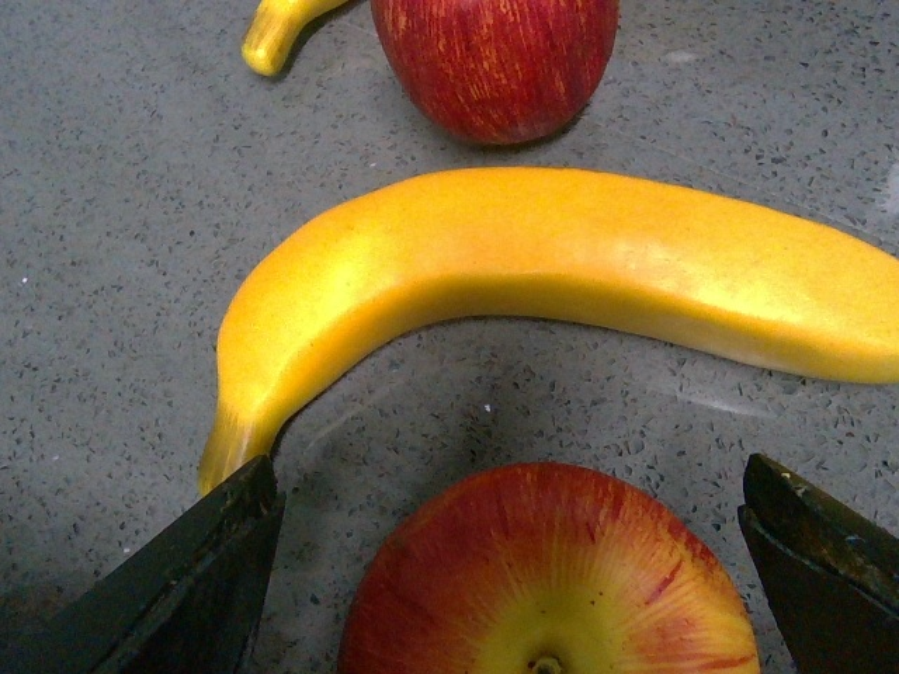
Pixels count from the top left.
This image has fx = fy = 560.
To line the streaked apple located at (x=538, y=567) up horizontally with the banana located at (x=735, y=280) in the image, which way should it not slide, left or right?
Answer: left
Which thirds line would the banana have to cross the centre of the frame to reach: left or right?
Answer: left
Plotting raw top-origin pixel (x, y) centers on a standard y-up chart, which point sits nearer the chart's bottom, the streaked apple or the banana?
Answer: the banana
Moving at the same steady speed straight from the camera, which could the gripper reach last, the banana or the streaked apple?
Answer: the banana
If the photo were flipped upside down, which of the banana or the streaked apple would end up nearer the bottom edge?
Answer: the banana
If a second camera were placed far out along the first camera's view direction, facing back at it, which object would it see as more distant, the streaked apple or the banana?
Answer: the streaked apple
